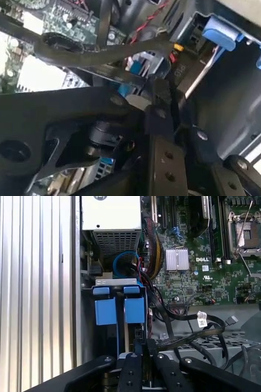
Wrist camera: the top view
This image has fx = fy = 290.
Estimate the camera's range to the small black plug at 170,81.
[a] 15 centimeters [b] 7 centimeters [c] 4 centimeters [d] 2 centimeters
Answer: a
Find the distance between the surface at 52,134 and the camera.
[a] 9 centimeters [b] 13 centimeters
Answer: a
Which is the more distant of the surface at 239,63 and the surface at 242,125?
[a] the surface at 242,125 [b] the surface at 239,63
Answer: b
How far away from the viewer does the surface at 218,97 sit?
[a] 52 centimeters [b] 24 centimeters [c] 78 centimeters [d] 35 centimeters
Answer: b
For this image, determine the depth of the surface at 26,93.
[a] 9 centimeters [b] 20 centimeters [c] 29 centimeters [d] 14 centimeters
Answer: a
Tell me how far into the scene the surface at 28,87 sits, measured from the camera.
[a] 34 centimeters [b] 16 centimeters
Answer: a
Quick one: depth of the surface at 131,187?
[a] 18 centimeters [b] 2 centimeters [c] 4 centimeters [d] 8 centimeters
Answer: d
